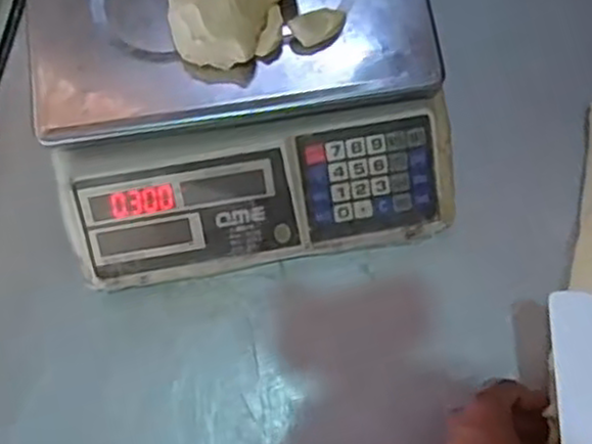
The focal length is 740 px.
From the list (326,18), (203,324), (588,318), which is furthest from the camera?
(203,324)

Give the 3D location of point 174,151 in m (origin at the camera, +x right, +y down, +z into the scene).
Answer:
(-0.097, -0.056, 0.579)

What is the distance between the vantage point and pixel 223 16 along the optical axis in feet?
1.776

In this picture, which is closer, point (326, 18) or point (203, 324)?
point (326, 18)

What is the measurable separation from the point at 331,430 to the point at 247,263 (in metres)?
0.152

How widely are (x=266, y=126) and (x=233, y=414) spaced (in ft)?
0.776

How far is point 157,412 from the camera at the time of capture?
616 millimetres

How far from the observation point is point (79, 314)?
643 millimetres

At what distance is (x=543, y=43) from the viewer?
69.6 centimetres

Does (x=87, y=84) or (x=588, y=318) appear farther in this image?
(x=87, y=84)

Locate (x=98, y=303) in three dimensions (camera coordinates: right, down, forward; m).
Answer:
(-0.172, 0.070, 0.642)

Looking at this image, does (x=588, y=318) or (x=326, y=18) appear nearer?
(x=588, y=318)

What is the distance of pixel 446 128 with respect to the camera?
60.3cm

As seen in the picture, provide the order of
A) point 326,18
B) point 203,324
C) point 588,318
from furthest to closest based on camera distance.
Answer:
1. point 203,324
2. point 326,18
3. point 588,318

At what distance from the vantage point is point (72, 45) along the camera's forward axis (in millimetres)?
577

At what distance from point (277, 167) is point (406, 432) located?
0.784 ft

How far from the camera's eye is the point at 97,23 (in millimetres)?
583

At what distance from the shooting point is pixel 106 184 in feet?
1.900

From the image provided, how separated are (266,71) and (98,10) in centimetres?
14.6

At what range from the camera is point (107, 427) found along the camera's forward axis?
618 millimetres

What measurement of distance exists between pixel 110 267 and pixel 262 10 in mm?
241

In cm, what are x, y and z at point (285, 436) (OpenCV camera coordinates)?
(-0.9, 17.4, 61.0)

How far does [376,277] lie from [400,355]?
6.7cm
